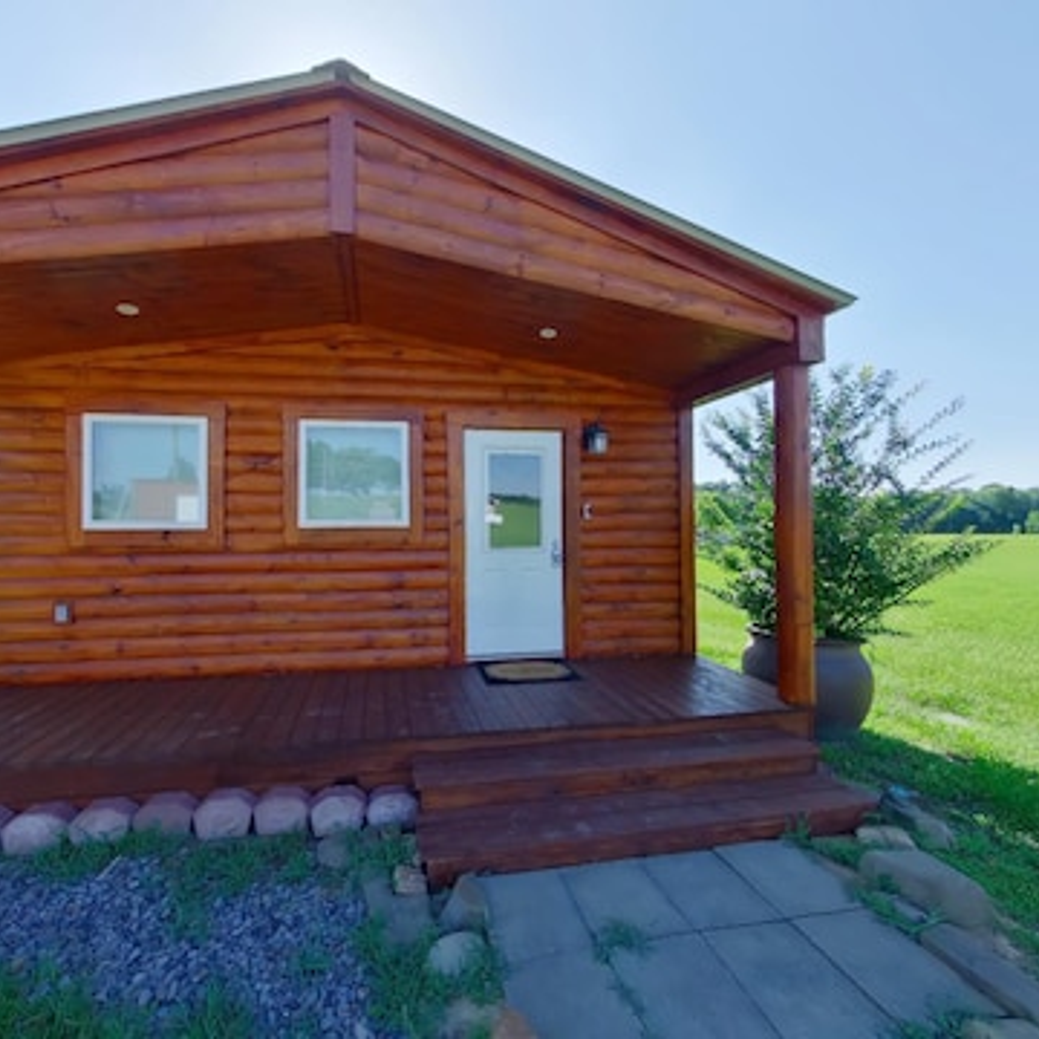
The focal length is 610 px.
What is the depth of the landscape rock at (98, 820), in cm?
283.6
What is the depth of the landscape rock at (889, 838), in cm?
274.0
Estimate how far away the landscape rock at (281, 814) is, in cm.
290.0
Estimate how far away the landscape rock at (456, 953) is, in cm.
203.5
